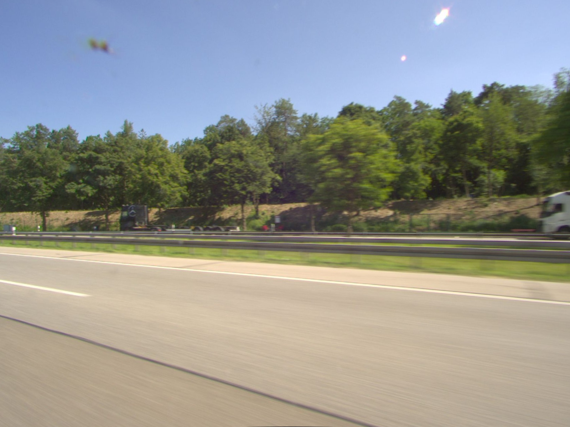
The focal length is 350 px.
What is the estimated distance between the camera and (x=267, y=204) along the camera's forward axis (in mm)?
58179

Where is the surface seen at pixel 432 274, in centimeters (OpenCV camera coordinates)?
(421, 168, 989)

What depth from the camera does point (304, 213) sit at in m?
52.3

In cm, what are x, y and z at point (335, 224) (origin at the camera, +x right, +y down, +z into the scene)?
(685, 148, 4736)

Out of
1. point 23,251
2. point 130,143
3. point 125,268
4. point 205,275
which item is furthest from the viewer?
point 130,143

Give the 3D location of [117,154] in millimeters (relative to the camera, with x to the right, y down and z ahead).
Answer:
(-24555, -8334, 51705)

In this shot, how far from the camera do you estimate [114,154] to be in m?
51.5

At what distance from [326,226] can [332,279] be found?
38857mm

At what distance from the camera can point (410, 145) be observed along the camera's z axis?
4549 centimetres

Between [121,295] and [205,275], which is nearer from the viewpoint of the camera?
[121,295]

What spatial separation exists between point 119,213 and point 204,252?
53.1m

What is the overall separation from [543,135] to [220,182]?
3514 cm

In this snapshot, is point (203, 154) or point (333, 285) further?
point (203, 154)

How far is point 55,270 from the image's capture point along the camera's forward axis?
11.0 meters

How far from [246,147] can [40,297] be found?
4168cm

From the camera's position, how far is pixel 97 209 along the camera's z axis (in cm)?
6641

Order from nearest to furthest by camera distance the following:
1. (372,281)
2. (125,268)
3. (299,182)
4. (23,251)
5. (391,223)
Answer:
(372,281), (125,268), (23,251), (299,182), (391,223)

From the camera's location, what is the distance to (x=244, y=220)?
47.0m

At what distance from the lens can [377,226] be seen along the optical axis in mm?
45367

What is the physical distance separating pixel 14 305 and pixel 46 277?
3702mm

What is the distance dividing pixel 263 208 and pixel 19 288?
49.0 meters

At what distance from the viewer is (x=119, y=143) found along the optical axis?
52824mm
